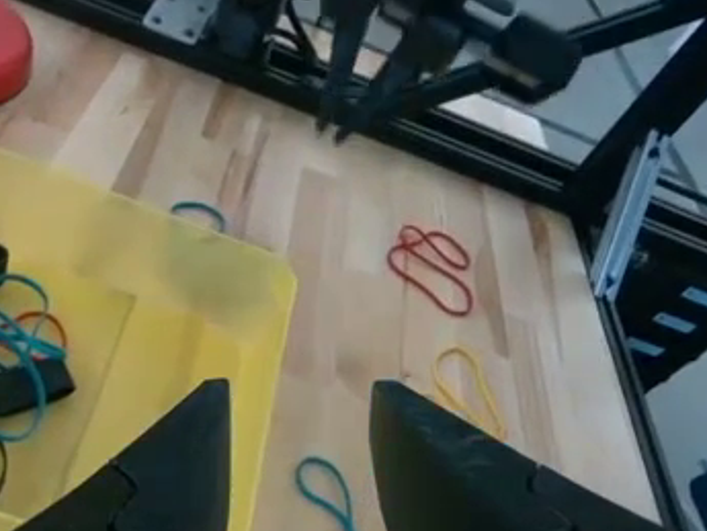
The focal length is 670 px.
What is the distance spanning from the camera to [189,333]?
38.6cm

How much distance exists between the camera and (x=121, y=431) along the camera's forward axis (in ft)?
1.059

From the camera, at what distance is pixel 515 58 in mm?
350

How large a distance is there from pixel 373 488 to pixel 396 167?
0.327 meters

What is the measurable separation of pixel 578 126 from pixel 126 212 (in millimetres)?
2845

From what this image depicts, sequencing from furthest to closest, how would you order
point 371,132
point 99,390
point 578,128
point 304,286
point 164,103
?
point 578,128
point 371,132
point 164,103
point 304,286
point 99,390

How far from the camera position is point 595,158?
66.1cm

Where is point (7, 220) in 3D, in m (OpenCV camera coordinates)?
(-0.198, -0.026, 0.355)

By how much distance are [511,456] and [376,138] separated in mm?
574

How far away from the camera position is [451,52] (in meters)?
0.351

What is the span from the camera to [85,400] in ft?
1.064

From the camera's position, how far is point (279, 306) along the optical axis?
0.360 m

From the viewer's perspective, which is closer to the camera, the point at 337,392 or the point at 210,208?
the point at 337,392

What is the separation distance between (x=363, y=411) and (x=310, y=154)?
25.1 centimetres

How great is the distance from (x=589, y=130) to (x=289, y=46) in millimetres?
2530

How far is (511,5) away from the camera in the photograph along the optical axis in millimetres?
344

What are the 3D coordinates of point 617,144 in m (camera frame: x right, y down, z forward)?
(0.232, -0.108, 0.646)

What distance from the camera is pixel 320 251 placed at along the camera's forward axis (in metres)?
0.492

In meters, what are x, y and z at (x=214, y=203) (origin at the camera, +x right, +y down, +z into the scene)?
(-0.103, -0.045, 0.477)

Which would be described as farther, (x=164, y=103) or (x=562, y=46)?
(x=164, y=103)

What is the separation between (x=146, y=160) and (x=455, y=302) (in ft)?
0.838

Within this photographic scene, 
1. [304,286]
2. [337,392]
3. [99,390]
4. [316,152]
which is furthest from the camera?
[316,152]

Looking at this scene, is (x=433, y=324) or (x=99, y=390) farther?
(x=433, y=324)
